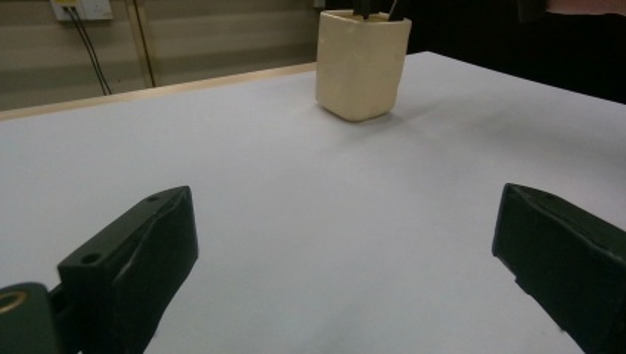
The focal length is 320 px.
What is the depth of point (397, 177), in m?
0.290
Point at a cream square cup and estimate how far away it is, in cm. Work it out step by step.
Pixel: (362, 46)
Edge pixels: (355, 119), (365, 21)
Apparent span = √((365 − 355)² + (119 − 21)²) = 99 px
Physical span ≈ 10.2 cm
Distance = focal length × physical span ÷ apparent span = 320 × 10.2 ÷ 99 = 33.0 cm
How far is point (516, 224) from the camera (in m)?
0.083
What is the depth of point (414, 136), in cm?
35.8
